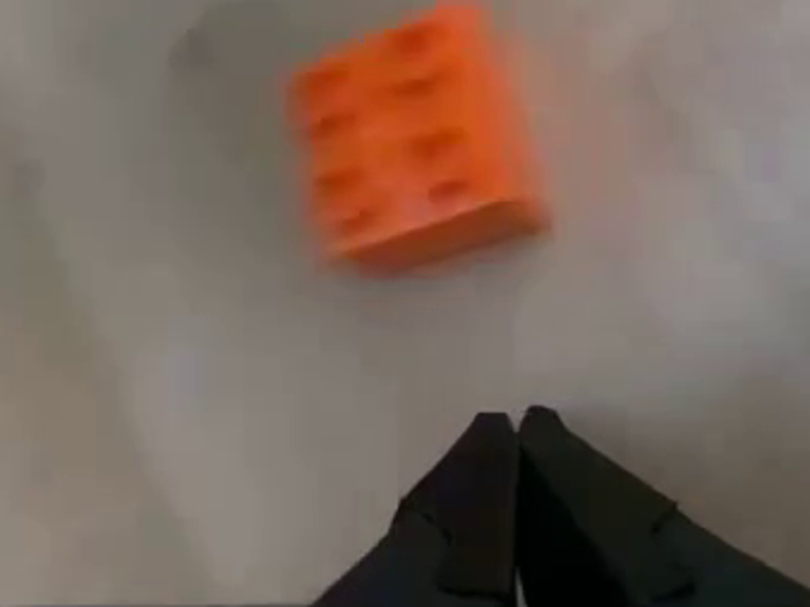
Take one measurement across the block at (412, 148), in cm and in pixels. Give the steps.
Physical span ≈ 3.6 cm
Endpoints: (377, 32), (445, 258)
Span in the image = √((445 − 377)² + (258 − 32)²) = 236 px
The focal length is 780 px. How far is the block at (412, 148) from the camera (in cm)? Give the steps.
Depth = focal length × physical span / span in the image = 780 × 3.6 / 236 = 11.9 cm
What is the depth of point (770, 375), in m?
0.106
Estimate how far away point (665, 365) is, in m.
0.112
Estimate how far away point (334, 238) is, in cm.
12.1
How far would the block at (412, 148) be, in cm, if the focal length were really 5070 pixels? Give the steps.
Depth = focal length × physical span / span in the image = 5070 × 3.6 / 236 = 77.3 cm
